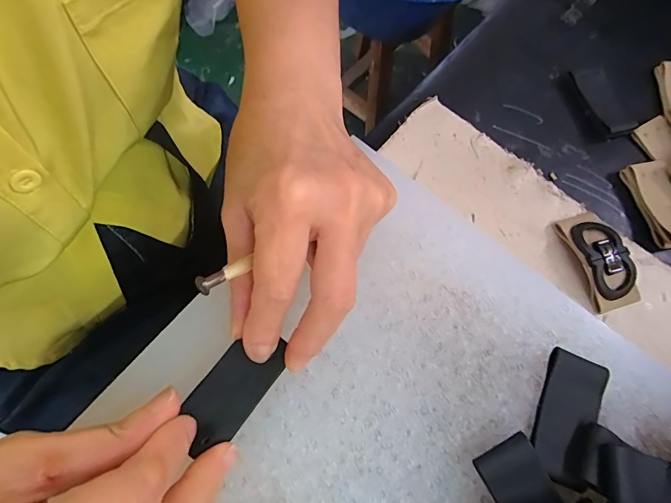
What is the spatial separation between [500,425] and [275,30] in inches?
8.56

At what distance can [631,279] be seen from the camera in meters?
0.23

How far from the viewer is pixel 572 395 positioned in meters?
0.19

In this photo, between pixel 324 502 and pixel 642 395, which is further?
pixel 642 395

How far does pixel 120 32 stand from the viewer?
0.19m

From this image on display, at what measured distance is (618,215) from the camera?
0.28 m

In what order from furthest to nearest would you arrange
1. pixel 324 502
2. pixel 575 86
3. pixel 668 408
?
pixel 575 86 → pixel 668 408 → pixel 324 502

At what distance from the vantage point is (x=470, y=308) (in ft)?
0.67

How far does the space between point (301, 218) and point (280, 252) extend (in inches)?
0.60

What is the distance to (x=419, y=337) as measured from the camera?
199 mm

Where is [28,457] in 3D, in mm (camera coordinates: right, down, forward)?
(-102, 68, 131)

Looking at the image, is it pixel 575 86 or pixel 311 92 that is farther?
pixel 575 86

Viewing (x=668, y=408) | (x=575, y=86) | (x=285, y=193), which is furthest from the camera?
(x=575, y=86)

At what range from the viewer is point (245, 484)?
17.5 cm

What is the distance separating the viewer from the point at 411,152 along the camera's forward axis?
25.4 centimetres

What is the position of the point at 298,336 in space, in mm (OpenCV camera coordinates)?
(-16, 37, 172)

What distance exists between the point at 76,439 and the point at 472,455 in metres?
0.17

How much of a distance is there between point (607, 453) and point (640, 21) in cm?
37.1

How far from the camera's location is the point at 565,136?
29.5 centimetres

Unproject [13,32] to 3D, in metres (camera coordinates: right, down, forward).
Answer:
(-0.131, -0.089, 0.161)

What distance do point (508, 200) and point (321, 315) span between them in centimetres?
15.6

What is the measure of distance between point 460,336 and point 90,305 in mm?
249

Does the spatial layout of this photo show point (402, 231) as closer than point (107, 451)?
No
